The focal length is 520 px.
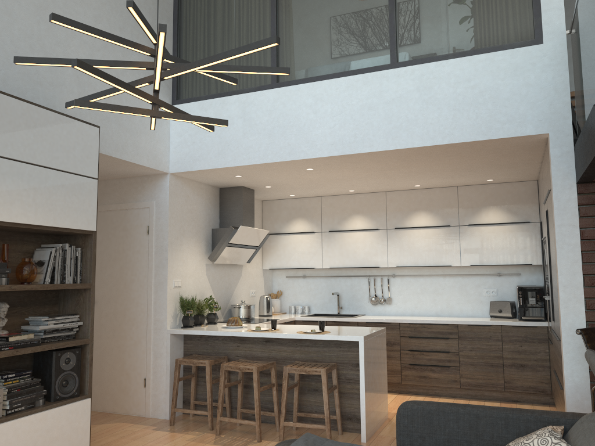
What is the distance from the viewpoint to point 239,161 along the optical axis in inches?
192

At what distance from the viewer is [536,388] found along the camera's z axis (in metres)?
5.35

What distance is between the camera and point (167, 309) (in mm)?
5058

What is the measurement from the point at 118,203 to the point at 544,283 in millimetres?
4537

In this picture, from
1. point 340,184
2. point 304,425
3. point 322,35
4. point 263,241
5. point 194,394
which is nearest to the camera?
point 304,425

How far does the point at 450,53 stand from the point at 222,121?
2.78m

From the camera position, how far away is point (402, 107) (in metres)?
4.32

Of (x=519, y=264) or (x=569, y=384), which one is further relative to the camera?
(x=519, y=264)

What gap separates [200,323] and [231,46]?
2.82m

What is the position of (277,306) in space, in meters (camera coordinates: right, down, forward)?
(-0.27, 1.14, 7.04)

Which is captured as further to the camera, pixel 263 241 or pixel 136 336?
pixel 263 241

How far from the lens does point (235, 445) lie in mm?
4161

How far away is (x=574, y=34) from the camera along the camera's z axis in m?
3.79

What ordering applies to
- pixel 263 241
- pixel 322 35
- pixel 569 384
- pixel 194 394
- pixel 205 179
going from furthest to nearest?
1. pixel 263 241
2. pixel 205 179
3. pixel 194 394
4. pixel 322 35
5. pixel 569 384

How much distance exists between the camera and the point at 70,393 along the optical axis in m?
3.55

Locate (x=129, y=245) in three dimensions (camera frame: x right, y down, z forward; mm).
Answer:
(-1731, 236, 5302)

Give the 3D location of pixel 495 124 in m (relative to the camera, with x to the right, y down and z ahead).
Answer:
(1.54, -0.77, 4.02)

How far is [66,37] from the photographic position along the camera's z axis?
406cm

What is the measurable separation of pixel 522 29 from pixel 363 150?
155 cm

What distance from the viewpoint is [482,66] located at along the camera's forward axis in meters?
4.10

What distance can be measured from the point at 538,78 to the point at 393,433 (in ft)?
10.2

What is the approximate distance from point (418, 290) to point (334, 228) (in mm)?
1312

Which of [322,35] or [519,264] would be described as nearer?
[322,35]
